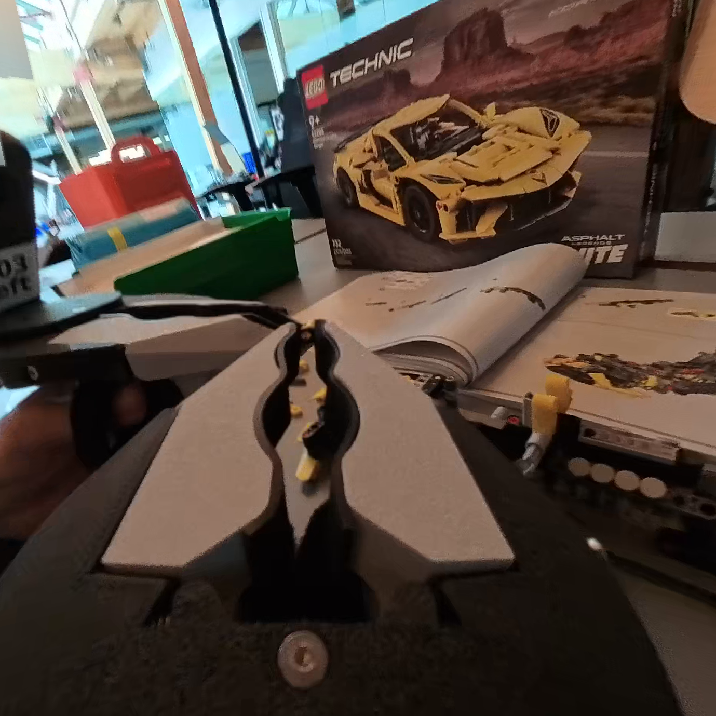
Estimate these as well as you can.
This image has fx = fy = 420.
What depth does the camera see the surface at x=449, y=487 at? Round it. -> ~8 centimetres
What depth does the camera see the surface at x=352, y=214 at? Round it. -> ~58 centimetres
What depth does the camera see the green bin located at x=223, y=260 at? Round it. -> ~55 centimetres
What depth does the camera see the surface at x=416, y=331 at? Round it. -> ~35 centimetres
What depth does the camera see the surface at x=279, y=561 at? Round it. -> ~21 centimetres
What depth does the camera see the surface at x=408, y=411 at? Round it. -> ~10 centimetres
